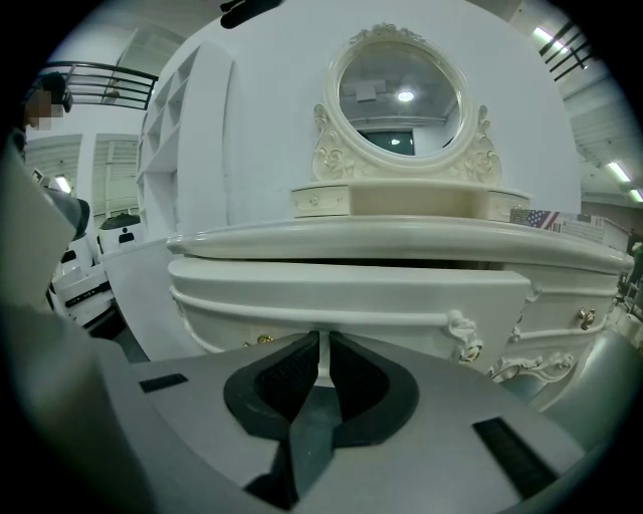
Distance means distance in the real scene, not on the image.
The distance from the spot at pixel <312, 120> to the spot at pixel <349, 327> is 69cm.
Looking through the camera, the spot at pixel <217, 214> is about 66cm away.
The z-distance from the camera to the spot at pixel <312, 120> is 47cm.
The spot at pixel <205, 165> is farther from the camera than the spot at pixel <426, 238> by 45cm.
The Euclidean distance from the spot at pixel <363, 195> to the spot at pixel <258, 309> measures 39cm.
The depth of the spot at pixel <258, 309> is 11cm.
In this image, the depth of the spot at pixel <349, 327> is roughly 10cm.
